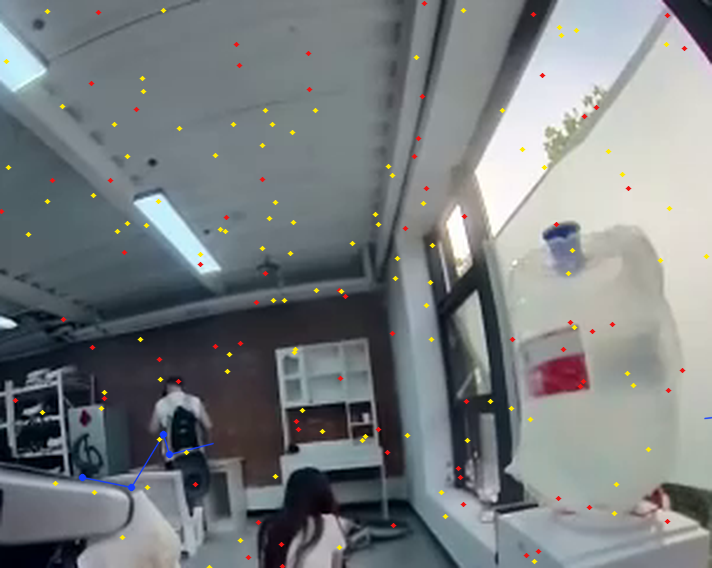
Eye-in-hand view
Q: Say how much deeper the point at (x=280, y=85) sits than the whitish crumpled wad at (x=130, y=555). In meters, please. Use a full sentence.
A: Along the depth axis, the point at (x=280, y=85) lies beyond the whitish crumpled wad at (x=130, y=555) by 1.93 m.
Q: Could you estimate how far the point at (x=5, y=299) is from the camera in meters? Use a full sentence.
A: The z-distance from the camera to the point at (x=5, y=299) is 3.02 m.
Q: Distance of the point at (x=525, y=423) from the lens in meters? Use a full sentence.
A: The distance between the camera and the point at (x=525, y=423) comes out to 0.58 m.
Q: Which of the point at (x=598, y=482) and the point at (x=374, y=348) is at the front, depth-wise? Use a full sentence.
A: Between the point at (x=598, y=482) and the point at (x=374, y=348), the one closer to the camera is the point at (x=598, y=482).
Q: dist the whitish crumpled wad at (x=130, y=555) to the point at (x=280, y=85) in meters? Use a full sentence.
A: The straight-line distance between the whitish crumpled wad at (x=130, y=555) and the point at (x=280, y=85) is 2.34 m.
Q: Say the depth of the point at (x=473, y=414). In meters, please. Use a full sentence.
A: Seen from the camera, the point at (x=473, y=414) lies at a depth of 2.65 m.
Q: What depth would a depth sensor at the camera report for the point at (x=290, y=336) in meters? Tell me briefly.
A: The scene depth at the point at (x=290, y=336) is 4.03 m.
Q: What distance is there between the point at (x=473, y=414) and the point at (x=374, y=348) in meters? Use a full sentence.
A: The direct distance between the point at (x=473, y=414) and the point at (x=374, y=348) works out to 1.56 m.
